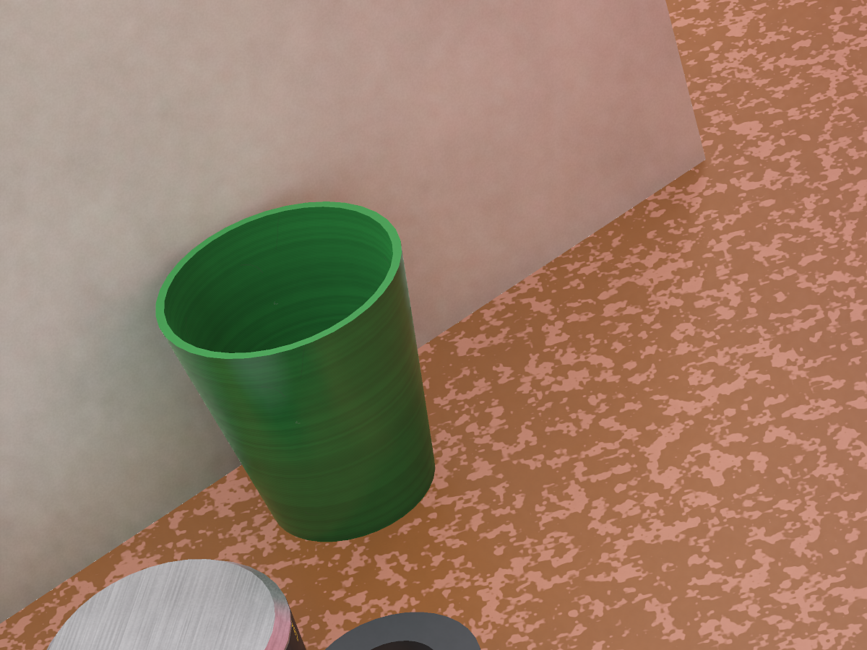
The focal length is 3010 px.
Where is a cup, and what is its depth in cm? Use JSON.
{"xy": [321, 392], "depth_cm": 98.8}
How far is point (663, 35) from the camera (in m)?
1.13
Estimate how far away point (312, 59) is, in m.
1.04
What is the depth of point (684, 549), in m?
0.99
